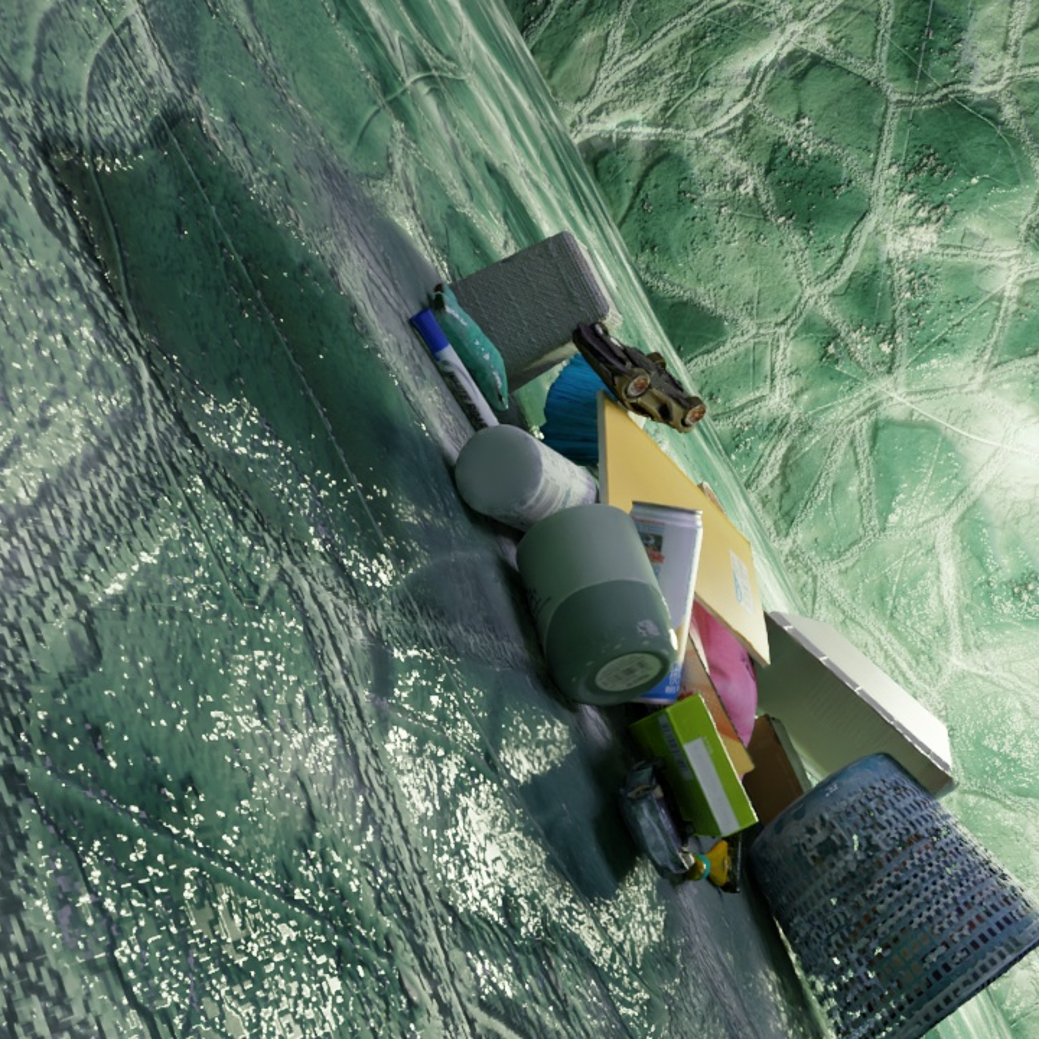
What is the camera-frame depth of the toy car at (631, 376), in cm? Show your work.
Edge pixels: (585, 322), (687, 432)
Actual size across the view ≈ 11.8 cm
Size in the image = √((687 - 585)² + (432 - 322)²) = 150 px
Focal length ≈ 1320 px
Distance = focal length × actual size / size in the image = 1320 × 11.8 / 150 = 103.8 cm
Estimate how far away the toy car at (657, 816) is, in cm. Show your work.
Edge pixels: (630, 769), (679, 880)
Actual size across the view ≈ 7.4 cm
Size in the image = √((679 - 630)² + (880 - 769)²) = 121 px
Distance = focal length × actual size / size in the image = 1320 × 7.4 / 121 = 80.7 cm
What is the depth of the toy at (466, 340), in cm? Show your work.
Edge pixels: (435, 286), (510, 404)
Actual size across the view ≈ 10.3 cm
Size in the image = √((510 - 435)² + (404 - 286)²) = 140 px
Distance = focal length × actual size / size in the image = 1320 × 10.3 / 140 = 97.1 cm
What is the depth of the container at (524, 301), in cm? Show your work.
Edge pixels: (483, 331), (594, 265)
Actual size across the view ≈ 10.3 cm
Size in the image = √((594 - 483)² + (331 - 265)²) = 129 px
Distance = focal length × actual size / size in the image = 1320 × 10.3 / 129 = 105.4 cm
